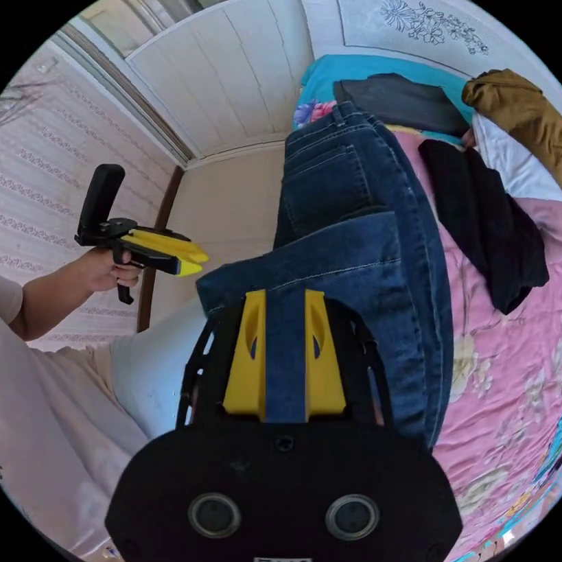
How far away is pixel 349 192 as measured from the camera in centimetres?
22.3

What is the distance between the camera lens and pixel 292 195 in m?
0.26

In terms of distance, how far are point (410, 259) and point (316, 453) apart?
0.23m

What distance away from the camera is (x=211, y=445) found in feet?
0.13

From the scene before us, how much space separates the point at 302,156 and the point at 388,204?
150 mm

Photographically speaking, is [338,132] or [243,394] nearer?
[243,394]

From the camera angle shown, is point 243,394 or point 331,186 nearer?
point 243,394

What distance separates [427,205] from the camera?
0.20 metres

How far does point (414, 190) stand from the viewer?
196 mm

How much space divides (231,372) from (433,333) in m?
0.23

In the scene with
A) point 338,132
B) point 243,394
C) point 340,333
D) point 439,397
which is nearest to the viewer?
point 243,394

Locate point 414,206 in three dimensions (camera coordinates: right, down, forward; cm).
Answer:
(16.4, -9.5, 19.4)

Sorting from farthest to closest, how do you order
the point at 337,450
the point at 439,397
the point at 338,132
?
the point at 338,132 → the point at 439,397 → the point at 337,450

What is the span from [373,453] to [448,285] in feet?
0.79

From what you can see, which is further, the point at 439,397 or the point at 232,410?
the point at 439,397

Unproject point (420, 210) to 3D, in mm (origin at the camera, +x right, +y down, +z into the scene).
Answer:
(174, -91, 194)

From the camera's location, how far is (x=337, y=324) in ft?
0.29

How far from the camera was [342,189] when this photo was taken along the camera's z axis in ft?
0.74

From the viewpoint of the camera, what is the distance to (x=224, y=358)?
0.07 metres

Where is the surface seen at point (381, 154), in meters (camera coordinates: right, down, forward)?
(0.134, -0.172, 0.206)

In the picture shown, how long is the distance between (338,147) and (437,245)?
18.7 cm

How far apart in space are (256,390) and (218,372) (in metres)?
0.02

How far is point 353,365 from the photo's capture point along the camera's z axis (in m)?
0.07
